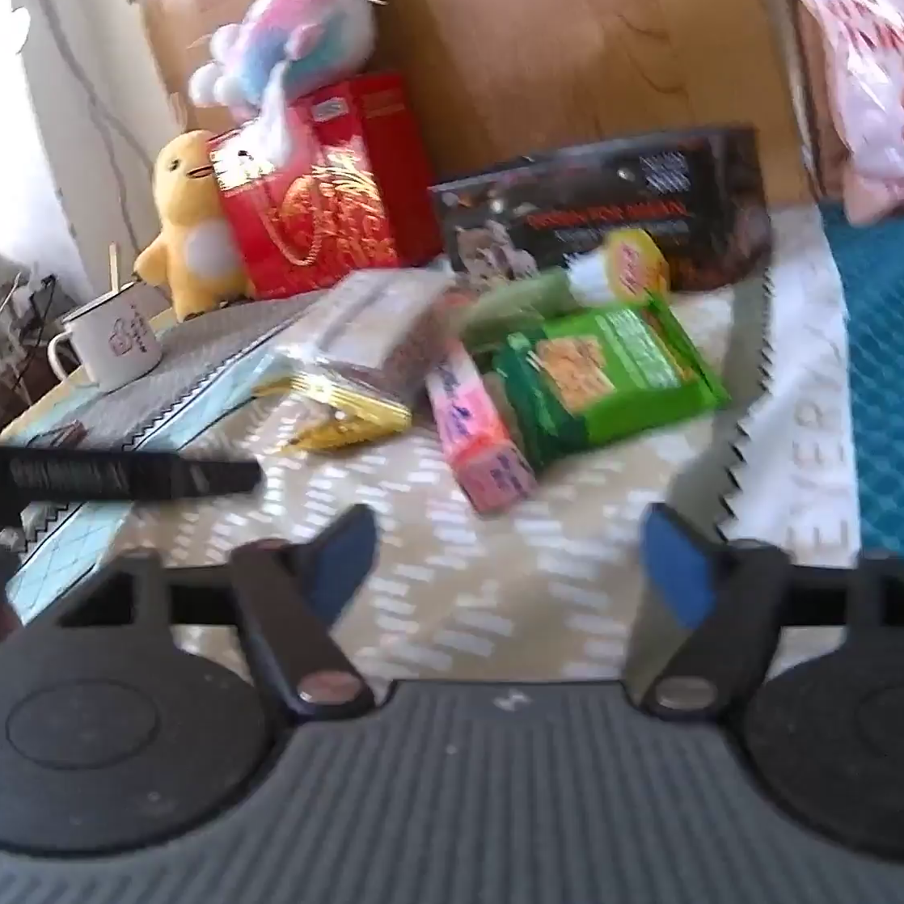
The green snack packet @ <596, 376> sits 22.3 centimeters from the camera.
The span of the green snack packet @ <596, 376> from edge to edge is 7.4 centimeters.
